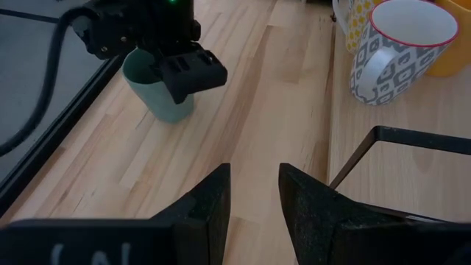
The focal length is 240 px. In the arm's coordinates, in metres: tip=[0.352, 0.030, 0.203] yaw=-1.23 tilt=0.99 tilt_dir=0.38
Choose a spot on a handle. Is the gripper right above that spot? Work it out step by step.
Handle: pixel (385, 54)
Where the gripper would land: (257, 257)
Offset right in the image ~ 0.137 m
Offset up in the image ~ 0.158 m
Image right, in the arm's axes = (cos(yaw), sin(yaw)) = (cos(-1.23), sin(-1.23)) = (0.334, -0.942)
Image up, in the arm's axes = (-sin(yaw), cos(yaw)) = (0.942, 0.334)
Move = offset right * image right + offset up * image up = 0.137 * (0.334, -0.942) + 0.158 * (0.942, 0.334) = (0.195, -0.076) m
Goal = tip + move = (0.352, 0.030) + (0.195, -0.076) = (0.547, -0.046) m
Distance to move = sqrt(0.195**2 + (-0.076)**2) = 0.209 m
Lined up (within 0.02 m)? 0.209 >= 0.02, so no
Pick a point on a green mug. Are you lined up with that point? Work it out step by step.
Green mug: pixel (171, 112)
Where the gripper would land: (257, 257)
Offset right in the image ~ -0.120 m
Offset up in the image ~ 0.188 m
Image right, in the arm's axes = (cos(yaw), sin(yaw)) = (cos(-1.23), sin(-1.23)) = (0.334, -0.942)
Image up, in the arm's axes = (-sin(yaw), cos(yaw)) = (0.942, 0.334)
Move = offset right * image right + offset up * image up = -0.120 * (0.334, -0.942) + 0.188 * (0.942, 0.334) = (0.137, 0.176) m
Goal = tip + move = (0.352, 0.030) + (0.137, 0.176) = (0.489, 0.206) m
Distance to move = sqrt(0.137**2 + 0.176**2) = 0.223 m
Lined up (within 0.02 m)? 0.223 >= 0.02, so no
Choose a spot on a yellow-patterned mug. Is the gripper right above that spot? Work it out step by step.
Yellow-patterned mug: pixel (453, 59)
Where the gripper would land: (257, 257)
Offset right in the image ~ 0.270 m
Offset up in the image ~ 0.218 m
Image right, in the arm's axes = (cos(yaw), sin(yaw)) = (cos(-1.23), sin(-1.23)) = (0.334, -0.942)
Image up, in the arm's axes = (-sin(yaw), cos(yaw)) = (0.942, 0.334)
Move = offset right * image right + offset up * image up = 0.270 * (0.334, -0.942) + 0.218 * (0.942, 0.334) = (0.296, -0.182) m
Goal = tip + move = (0.352, 0.030) + (0.296, -0.182) = (0.648, -0.152) m
Distance to move = sqrt(0.296**2 + (-0.182)**2) = 0.347 m
Lined up (within 0.02 m)? 0.347 >= 0.02, so no
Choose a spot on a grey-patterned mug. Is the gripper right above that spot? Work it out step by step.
Grey-patterned mug: pixel (409, 33)
Where the gripper would land: (257, 257)
Offset right in the image ~ 0.173 m
Offset up in the image ~ 0.190 m
Image right, in the arm's axes = (cos(yaw), sin(yaw)) = (cos(-1.23), sin(-1.23)) = (0.334, -0.942)
Image up, in the arm's axes = (-sin(yaw), cos(yaw)) = (0.942, 0.334)
Move = offset right * image right + offset up * image up = 0.173 * (0.334, -0.942) + 0.190 * (0.942, 0.334) = (0.237, -0.100) m
Goal = tip + move = (0.352, 0.030) + (0.237, -0.100) = (0.589, -0.070) m
Distance to move = sqrt(0.237**2 + (-0.100)**2) = 0.257 m
Lined up (within 0.02 m)? 0.257 >= 0.02, so no
